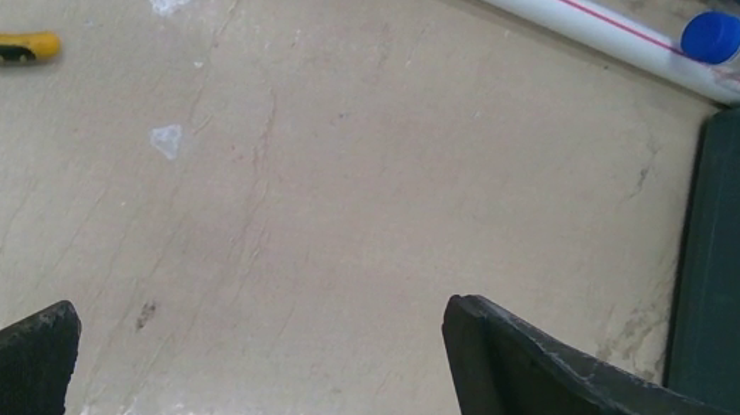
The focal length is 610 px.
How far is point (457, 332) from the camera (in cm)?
14.0
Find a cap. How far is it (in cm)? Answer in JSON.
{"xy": [713, 34], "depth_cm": 37.4}
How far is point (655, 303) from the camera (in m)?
0.44
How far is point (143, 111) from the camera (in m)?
0.30
